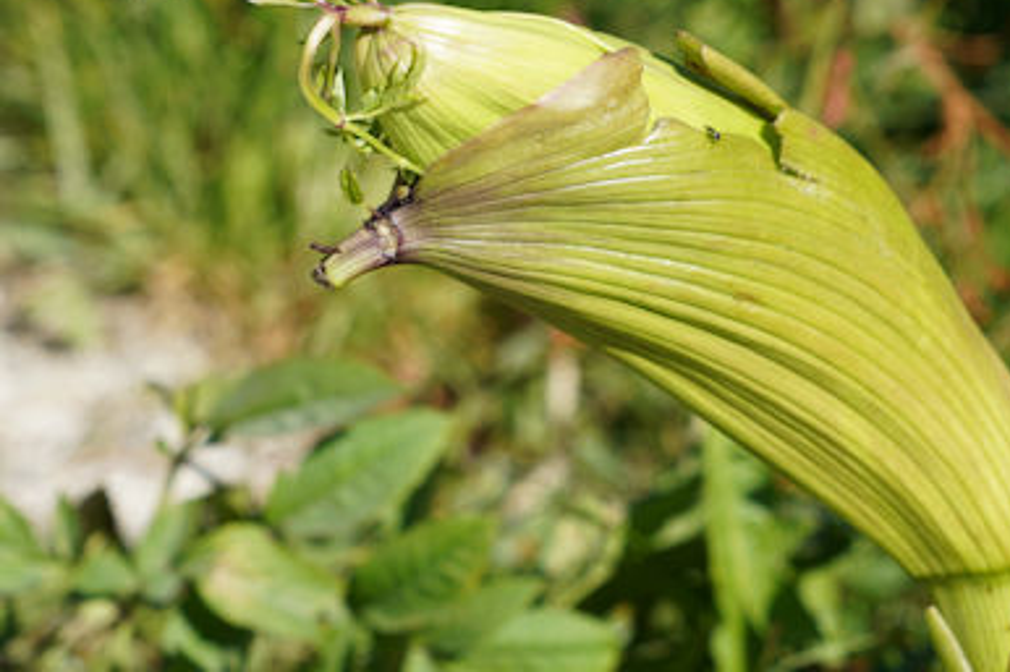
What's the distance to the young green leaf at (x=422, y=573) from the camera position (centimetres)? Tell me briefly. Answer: Close to 35.1 centimeters.
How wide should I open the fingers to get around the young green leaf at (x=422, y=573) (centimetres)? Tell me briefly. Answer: About 1.6 centimeters, judging by the image.
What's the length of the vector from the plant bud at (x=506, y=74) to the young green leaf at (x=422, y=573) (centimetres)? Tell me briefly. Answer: Estimated: 13.8 centimeters.
